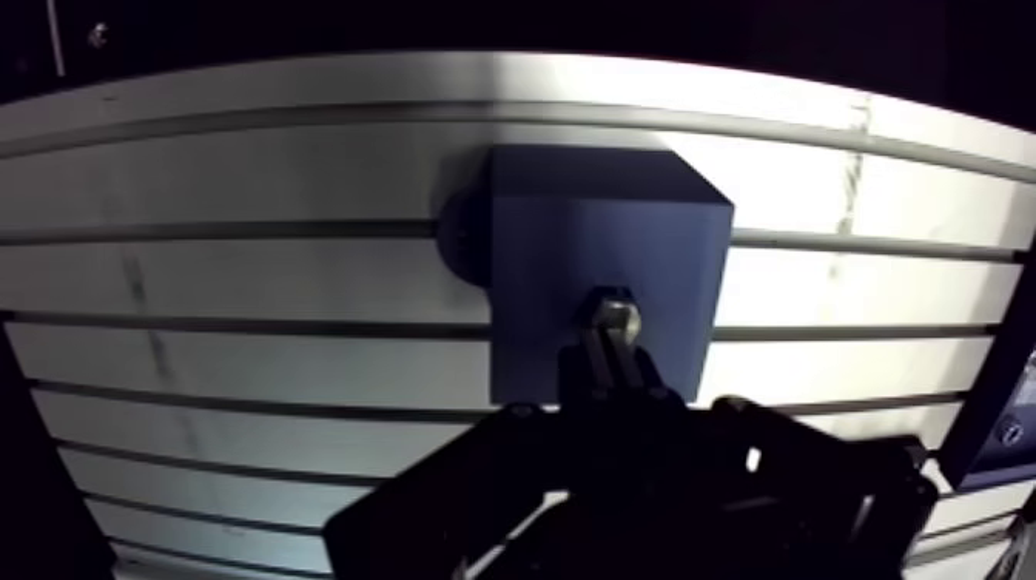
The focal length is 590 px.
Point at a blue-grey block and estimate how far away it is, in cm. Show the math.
Pixel: (612, 218)
Edge pixels: (491, 274), (721, 272)
Apparent span = sqrt((721 - 491)**2 + (274 - 272)**2) = 230 px
Physical span ~ 7.3 cm
Depth = focal length * physical span / apparent span = 590 * 7.3 / 230 = 18.7 cm
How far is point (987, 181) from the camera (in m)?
0.23
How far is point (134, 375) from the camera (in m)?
0.29
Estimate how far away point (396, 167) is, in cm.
23.6
